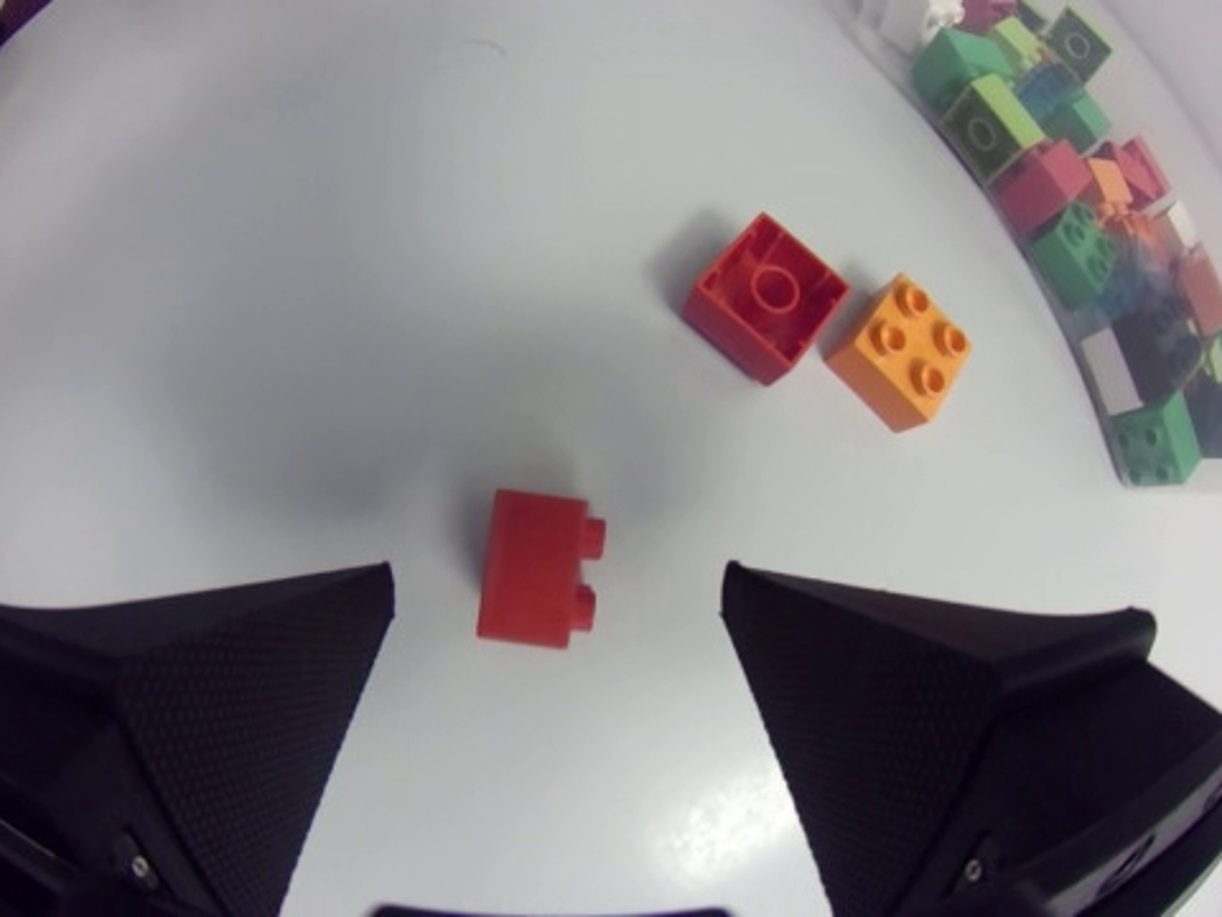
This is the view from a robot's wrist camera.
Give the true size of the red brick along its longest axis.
Maybe 0.032 m.
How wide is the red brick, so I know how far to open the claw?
That'd be about 0.020 m.
